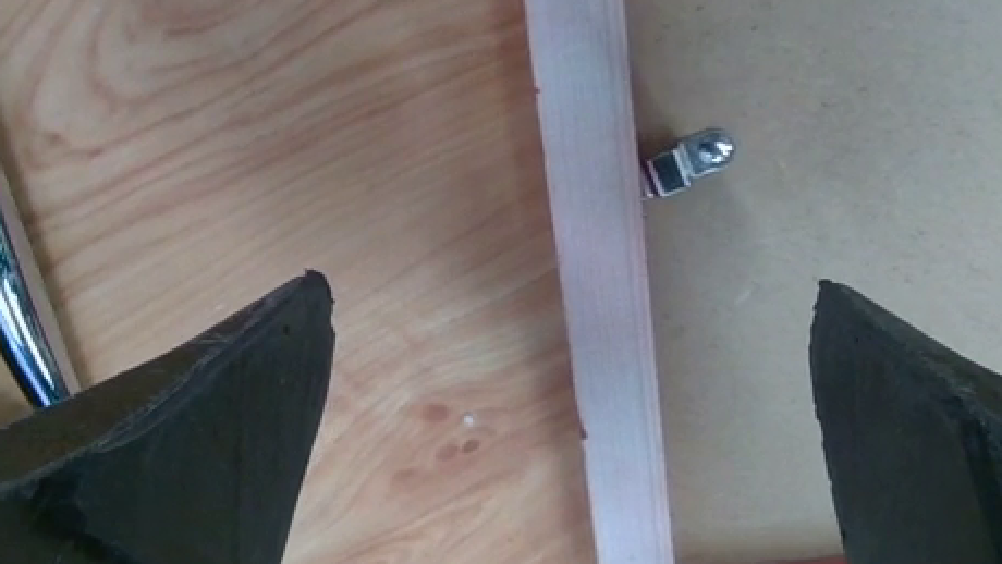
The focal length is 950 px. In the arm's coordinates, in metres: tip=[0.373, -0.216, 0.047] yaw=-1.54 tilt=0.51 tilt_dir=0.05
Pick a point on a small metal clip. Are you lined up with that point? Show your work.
Small metal clip: pixel (698, 157)
Where the gripper would land: (570, 230)
Offset right in the picture ≈ 0.023 m
Offset up in the picture ≈ 0.012 m
Picture right, in the arm's axes = (cos(yaw), sin(yaw)) = (cos(-1.54), sin(-1.54)) = (0.031, -1.000)
Picture up, in the arm's axes = (-sin(yaw), cos(yaw)) = (1.000, 0.031)
Move = offset right × picture right + offset up × picture up = 0.023 × (0.031, -1.000) + 0.012 × (1.000, 0.031) = (0.013, -0.023) m
Goal = tip + move = (0.373, -0.216) + (0.013, -0.023) = (0.386, -0.239) m
Distance to move = √(0.013² + (-0.023)²) = 0.026 m
Lined up (within 0.02 m)? 0.026 ≥ 0.02, so no
